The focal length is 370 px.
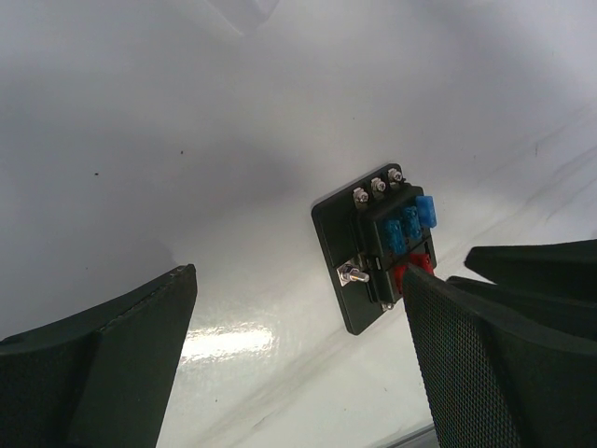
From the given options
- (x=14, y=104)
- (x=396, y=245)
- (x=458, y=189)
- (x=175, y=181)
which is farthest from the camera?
(x=458, y=189)

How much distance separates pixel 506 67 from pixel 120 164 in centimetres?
30.3

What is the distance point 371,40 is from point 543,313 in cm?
16.2

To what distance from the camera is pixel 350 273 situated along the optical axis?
20.3cm

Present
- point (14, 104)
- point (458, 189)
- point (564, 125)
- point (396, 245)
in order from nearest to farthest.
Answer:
point (14, 104), point (396, 245), point (458, 189), point (564, 125)

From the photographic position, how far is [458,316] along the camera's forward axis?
3.93 inches

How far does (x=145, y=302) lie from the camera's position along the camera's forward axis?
0.329 feet

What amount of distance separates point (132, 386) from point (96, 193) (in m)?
0.07

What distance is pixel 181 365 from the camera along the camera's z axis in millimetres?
162

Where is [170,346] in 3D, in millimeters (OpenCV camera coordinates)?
(-42, 40, 119)

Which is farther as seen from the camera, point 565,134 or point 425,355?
point 565,134

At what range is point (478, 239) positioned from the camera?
11.84 inches

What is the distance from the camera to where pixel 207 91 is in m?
0.15

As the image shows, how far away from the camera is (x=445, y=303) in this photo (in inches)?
4.31

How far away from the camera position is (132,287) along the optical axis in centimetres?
14.6

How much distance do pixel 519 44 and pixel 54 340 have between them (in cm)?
36.9

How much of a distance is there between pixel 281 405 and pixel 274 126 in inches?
5.81

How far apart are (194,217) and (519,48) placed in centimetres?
30.7

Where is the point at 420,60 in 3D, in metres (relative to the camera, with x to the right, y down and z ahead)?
(0.077, -0.105, 0.231)

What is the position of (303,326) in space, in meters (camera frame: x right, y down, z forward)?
(0.003, 0.055, 0.201)

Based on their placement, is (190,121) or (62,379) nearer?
(62,379)

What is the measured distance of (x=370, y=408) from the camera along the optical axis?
0.802 ft

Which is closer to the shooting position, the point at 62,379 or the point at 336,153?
the point at 62,379
